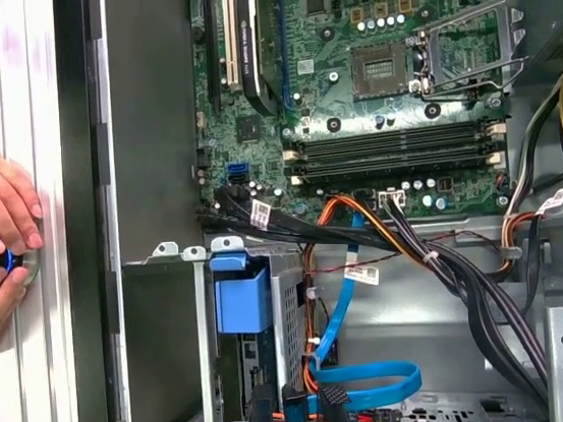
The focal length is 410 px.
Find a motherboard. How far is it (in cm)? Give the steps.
Pixel: (371, 101)
Endpoints: (196, 109), (507, 109)
Size in pixels = 507 - 196 = 311 px
True size ≈ 24.8 cm
Distance = focal length · true size / size in pixels = 410 · 24.8 / 311 = 32.7 cm
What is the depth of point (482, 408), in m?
0.295
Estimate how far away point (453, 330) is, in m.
0.320
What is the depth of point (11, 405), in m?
0.439
